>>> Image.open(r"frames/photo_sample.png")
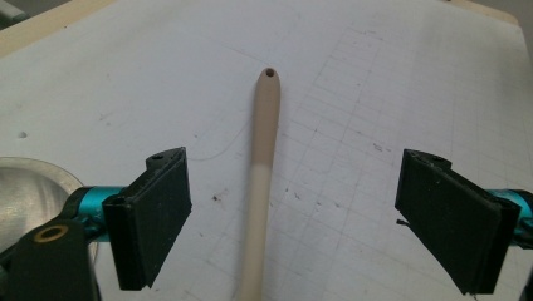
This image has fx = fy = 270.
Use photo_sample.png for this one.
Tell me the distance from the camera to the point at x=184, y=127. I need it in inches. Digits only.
8.9
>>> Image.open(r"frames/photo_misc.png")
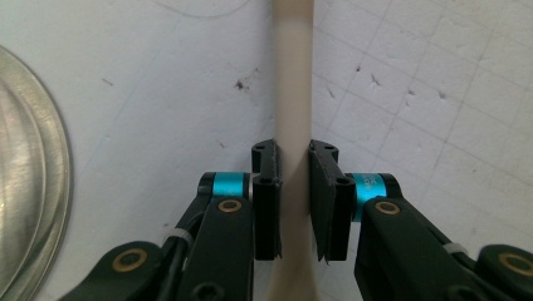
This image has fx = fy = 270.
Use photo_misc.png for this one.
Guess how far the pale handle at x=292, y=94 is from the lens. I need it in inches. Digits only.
3.5
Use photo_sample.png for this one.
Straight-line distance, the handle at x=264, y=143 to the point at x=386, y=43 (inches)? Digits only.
9.9
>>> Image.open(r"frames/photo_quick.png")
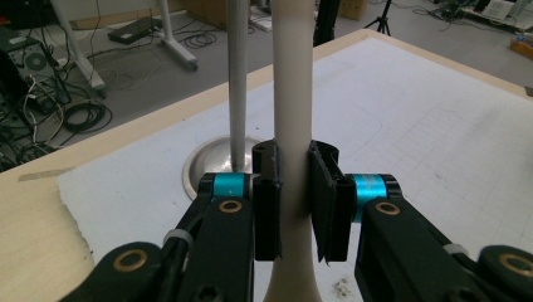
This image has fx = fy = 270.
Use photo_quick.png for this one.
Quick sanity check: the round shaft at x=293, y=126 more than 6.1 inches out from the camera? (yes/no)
No.
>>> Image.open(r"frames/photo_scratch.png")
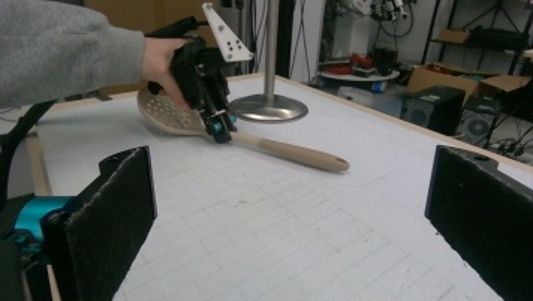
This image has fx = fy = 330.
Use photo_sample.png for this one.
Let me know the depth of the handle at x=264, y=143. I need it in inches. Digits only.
8.1
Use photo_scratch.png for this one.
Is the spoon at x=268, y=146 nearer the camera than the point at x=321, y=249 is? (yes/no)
No.
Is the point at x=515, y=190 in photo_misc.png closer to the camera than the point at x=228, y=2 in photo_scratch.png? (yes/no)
Yes.
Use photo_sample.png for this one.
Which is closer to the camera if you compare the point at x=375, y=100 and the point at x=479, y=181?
point at x=479, y=181
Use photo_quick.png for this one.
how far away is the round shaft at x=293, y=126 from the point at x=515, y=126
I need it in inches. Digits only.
24.7
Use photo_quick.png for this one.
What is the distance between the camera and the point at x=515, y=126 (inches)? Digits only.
20.0
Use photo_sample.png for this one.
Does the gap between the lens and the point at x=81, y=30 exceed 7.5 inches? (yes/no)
Yes.
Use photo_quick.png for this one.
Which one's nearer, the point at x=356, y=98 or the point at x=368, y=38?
point at x=356, y=98
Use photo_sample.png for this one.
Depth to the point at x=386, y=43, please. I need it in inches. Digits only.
13.8
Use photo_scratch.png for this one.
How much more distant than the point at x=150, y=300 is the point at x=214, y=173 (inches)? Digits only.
6.4
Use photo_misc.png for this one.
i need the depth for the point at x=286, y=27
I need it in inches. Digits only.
3.6
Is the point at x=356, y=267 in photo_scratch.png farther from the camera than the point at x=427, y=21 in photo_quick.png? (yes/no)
No.
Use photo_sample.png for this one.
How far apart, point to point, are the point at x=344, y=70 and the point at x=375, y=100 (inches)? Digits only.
2.0
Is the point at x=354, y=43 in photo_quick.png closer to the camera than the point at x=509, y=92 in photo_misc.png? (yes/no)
No.
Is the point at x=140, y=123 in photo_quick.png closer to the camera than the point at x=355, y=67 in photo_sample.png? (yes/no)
No.
